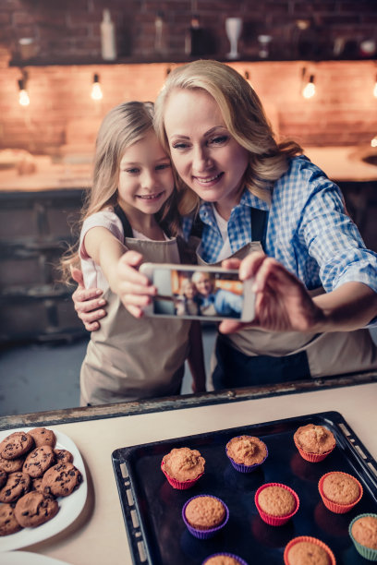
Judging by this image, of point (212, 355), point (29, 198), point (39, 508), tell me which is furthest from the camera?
point (29, 198)

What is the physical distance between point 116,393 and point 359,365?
2.29 ft

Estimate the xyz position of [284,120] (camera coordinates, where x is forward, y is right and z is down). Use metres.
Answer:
(3.14, 0.68, -1.15)

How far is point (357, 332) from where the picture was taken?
1.27 metres

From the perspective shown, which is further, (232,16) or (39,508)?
(232,16)

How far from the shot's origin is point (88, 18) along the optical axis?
9.23 ft

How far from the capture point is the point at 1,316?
2416mm

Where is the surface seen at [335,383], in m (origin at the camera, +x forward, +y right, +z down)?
(1.14, 0.38, 0.26)

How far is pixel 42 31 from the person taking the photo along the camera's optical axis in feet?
9.16

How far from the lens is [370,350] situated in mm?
1281

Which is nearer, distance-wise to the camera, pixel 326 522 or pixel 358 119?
pixel 326 522

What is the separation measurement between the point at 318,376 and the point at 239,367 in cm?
23

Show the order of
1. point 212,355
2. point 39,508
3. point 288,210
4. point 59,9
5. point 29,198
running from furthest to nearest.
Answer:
point 59,9 > point 29,198 > point 212,355 > point 288,210 > point 39,508

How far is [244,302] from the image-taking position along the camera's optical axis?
0.75 meters

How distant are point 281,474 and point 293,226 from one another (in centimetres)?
57

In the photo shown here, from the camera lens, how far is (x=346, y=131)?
3.21 metres

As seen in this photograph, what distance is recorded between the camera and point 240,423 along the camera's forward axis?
3.35 feet

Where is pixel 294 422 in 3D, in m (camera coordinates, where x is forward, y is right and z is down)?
(1.00, 0.24, 0.32)

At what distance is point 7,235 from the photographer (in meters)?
2.44

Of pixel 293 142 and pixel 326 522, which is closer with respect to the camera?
pixel 326 522

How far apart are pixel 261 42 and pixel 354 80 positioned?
2.40 ft

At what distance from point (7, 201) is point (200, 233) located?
5.04ft

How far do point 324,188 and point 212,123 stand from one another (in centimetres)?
31
